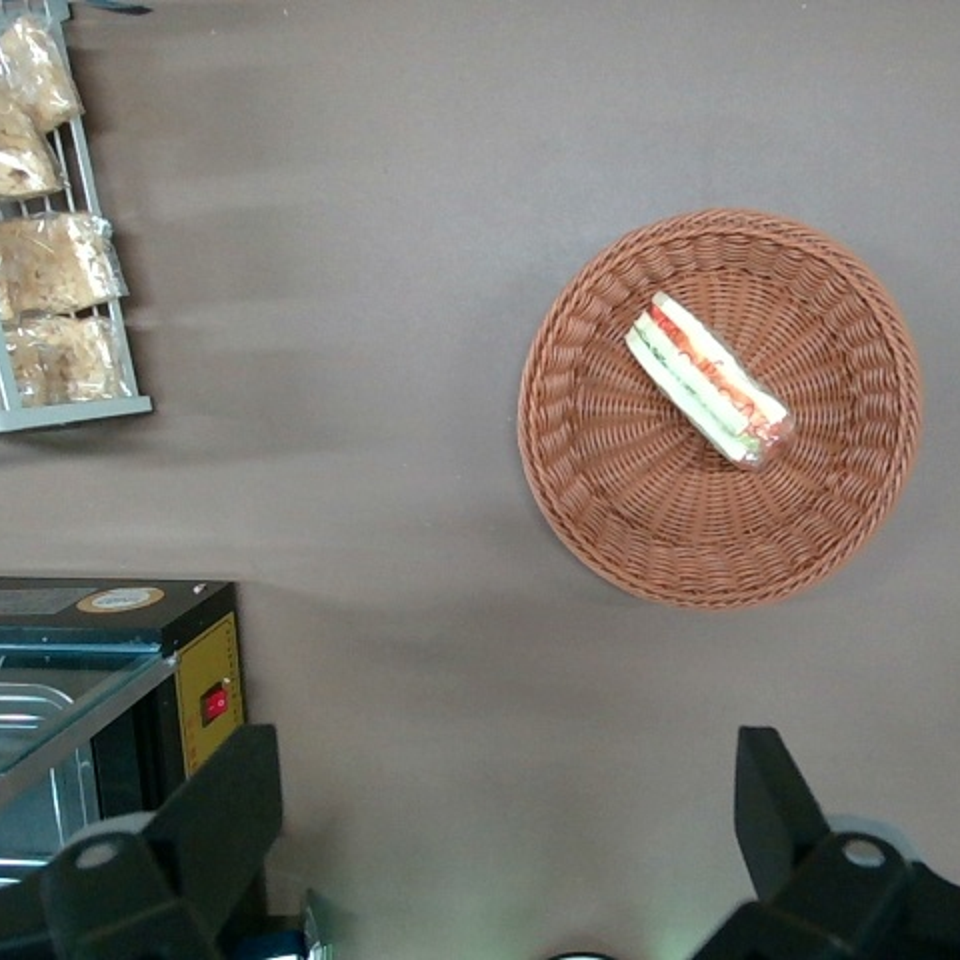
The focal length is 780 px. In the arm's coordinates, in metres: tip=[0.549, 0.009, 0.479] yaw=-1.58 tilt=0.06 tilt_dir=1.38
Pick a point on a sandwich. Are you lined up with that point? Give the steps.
Sandwich: pixel (707, 381)
Where the gripper would land: (584, 466)
Error right in the picture: about 0.085 m
Error up in the picture: about 0.068 m
Picture right, in the arm's axes = (cos(yaw), sin(yaw)) = (cos(-1.58), sin(-1.58)) = (-0.009, -1.000)
Picture up, in the arm's axes = (-sin(yaw), cos(yaw)) = (1.000, -0.009)
Move = error right * picture right + error up * picture up = 0.085 * (-0.009, -1.000) + 0.068 * (1.000, -0.009) = (0.067, -0.086) m
Goal = tip + move = (0.549, 0.009) + (0.067, -0.086) = (0.616, -0.077) m
Length of the move = sqrt(0.067^2 + (-0.086)^2) = 0.109 m
Lined up (within 0.02 m)? 0.109 >= 0.02, so no
